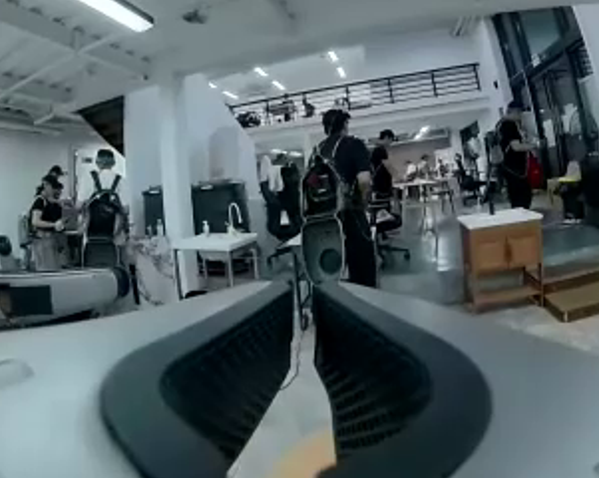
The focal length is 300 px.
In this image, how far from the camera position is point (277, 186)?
11.710 feet

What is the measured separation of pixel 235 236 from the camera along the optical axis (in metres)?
3.020

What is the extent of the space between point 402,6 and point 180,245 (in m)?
3.142

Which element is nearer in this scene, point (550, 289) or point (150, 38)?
point (550, 289)

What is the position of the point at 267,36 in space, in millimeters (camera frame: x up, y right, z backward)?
(2035, -342, -2593)

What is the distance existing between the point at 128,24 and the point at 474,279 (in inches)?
133.65

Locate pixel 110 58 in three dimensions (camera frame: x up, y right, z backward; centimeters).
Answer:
(185.2, -214.8, -259.4)

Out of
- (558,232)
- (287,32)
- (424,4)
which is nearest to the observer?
(424,4)

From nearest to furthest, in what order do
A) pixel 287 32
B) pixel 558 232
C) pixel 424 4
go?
pixel 424 4, pixel 287 32, pixel 558 232

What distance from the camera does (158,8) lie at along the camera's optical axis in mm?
1987

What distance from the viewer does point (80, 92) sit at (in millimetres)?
3476

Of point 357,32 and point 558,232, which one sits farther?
point 558,232

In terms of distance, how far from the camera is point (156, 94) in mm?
3540

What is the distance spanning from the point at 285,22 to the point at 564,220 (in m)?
4.259

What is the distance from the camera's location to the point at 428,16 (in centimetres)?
218.2

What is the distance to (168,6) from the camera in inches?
78.01

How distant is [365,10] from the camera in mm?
2228

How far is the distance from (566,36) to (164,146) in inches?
247.12

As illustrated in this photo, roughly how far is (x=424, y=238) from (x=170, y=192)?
3252 mm

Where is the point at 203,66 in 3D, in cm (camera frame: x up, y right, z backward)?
(188.1, -110.9, -291.3)

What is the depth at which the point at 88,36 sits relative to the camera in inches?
87.28

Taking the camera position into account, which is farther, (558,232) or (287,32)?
(558,232)

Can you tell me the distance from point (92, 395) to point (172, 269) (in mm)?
3455
